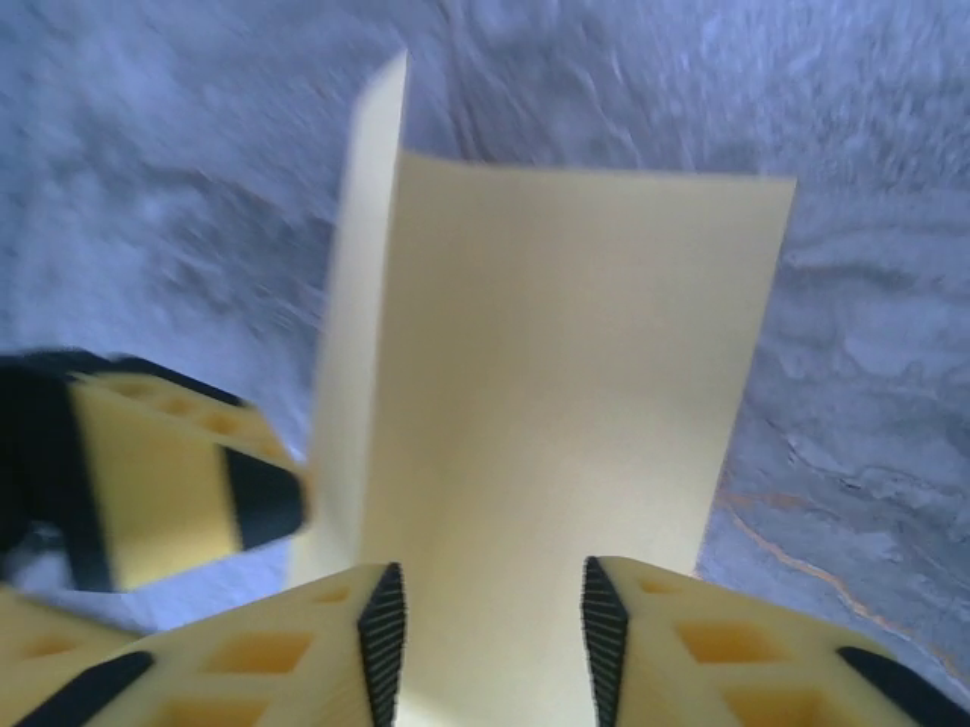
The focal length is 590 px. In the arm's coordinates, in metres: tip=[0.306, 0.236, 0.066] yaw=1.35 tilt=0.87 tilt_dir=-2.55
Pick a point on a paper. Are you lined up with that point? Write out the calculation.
Paper: at (540, 333)
Spot straight below the gripper: (650, 535)
Error right in the image ≈ -0.028 m
Error up in the image ≈ 0.050 m
Image right, in the arm's axes = (cos(yaw), sin(yaw)) = (cos(1.35), sin(1.35)) = (0.219, 0.976)
Image up, in the arm's axes = (-sin(yaw), cos(yaw)) = (-0.976, 0.219)
Move = error right · image right + error up · image up = -0.028 · (0.219, 0.976) + 0.050 · (-0.976, 0.219) = (-0.055, -0.016) m
Target = tip + move = (0.306, 0.236) + (-0.055, -0.016) = (0.251, 0.220) m
Distance to move = √((-0.055)² + (-0.016)²) = 0.057 m
Lined up (within 0.02 m)? 0.057 ≥ 0.02, so no
